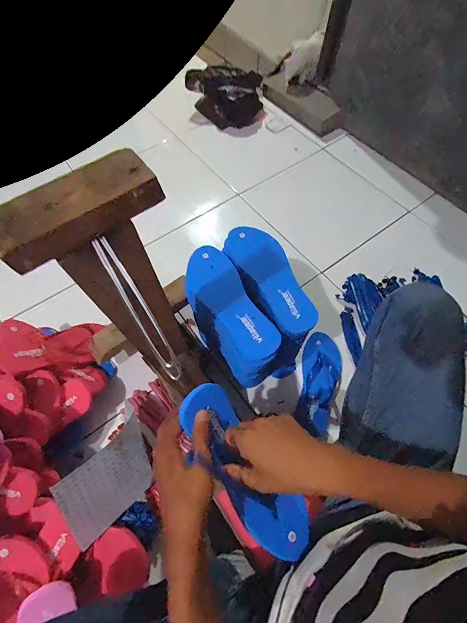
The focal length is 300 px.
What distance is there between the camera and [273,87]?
45.70 inches

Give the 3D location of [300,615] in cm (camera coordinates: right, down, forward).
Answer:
(7.0, 31.9, 31.7)

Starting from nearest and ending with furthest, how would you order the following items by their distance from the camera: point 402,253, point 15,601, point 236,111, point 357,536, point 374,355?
point 357,536 → point 15,601 → point 374,355 → point 402,253 → point 236,111

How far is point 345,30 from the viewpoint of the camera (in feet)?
3.031

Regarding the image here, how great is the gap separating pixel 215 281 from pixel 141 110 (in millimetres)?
881

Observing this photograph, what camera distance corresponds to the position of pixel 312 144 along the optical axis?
1.069 m

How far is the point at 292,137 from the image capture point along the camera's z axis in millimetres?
1108

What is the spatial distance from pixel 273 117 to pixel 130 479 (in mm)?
1234

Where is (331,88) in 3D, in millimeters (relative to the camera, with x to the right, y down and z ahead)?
(343, -779, 1052)

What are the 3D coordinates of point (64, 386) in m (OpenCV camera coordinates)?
(-0.344, 0.152, 0.613)

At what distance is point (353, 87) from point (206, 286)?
0.934 meters

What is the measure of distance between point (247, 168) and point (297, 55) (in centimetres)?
40.8

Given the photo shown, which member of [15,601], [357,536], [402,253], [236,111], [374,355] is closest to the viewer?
[357,536]

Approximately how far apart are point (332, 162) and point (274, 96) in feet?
1.209

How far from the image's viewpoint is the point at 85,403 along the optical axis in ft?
2.042

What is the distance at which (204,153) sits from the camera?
3.953 ft

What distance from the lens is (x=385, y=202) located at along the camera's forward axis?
3.419 feet

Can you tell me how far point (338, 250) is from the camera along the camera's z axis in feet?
4.030

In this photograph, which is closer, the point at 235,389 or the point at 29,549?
the point at 29,549

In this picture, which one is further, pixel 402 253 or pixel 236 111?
pixel 236 111

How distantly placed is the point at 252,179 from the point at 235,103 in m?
0.260

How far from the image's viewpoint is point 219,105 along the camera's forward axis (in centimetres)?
108.5

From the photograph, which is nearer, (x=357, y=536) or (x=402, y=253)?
(x=357, y=536)
